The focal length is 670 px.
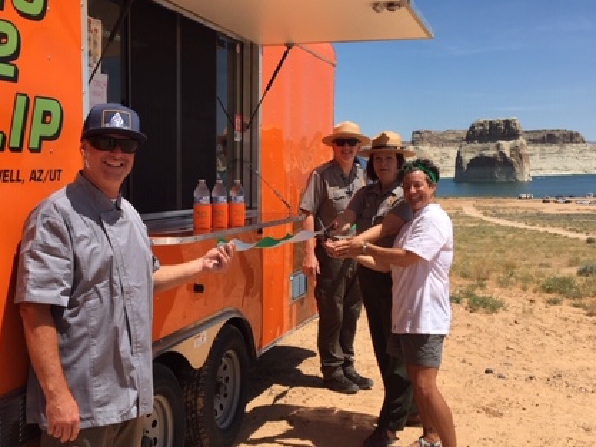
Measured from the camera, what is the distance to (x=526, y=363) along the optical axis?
7301 mm

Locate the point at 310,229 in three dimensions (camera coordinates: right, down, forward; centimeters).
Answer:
(10, 5, 549)

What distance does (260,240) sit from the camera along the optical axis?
4.38 metres

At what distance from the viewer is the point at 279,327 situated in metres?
5.55

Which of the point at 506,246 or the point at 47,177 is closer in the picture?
the point at 47,177

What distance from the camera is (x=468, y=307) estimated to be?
10170 millimetres

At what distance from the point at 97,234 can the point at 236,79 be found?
3091 millimetres

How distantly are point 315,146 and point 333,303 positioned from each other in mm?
1731

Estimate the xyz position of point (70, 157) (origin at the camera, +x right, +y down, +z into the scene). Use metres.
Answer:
(-0.95, -0.28, 2.73)

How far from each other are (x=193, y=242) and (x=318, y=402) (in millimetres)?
2784

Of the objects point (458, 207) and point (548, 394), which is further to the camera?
point (458, 207)

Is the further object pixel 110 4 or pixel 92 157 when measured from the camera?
pixel 110 4

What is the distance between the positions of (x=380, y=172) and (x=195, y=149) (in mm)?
1375

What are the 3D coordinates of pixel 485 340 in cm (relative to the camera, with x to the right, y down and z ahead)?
(224, 141, 823)

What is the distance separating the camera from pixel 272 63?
5533mm

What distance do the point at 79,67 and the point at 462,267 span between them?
43.3 ft

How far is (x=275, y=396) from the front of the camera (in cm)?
589

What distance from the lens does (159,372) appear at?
347 cm

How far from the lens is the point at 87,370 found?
2.41m

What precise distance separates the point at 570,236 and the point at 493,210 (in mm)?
22155

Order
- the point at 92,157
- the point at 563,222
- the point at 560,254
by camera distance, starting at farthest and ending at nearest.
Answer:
the point at 563,222
the point at 560,254
the point at 92,157

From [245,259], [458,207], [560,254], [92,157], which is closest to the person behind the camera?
[92,157]

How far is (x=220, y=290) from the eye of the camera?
425cm
